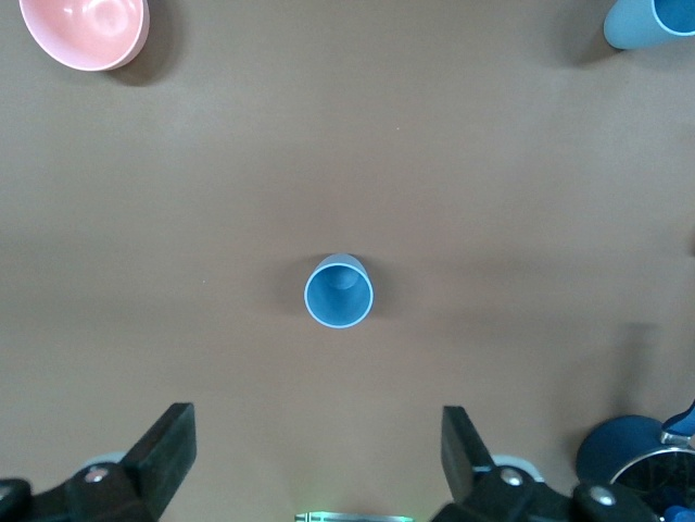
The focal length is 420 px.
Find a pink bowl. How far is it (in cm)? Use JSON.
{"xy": [90, 35], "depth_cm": 50.0}
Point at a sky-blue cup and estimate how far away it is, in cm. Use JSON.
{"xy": [339, 293], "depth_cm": 57.6}
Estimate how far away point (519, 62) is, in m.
0.51
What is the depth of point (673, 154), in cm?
53.7
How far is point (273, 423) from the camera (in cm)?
64.7
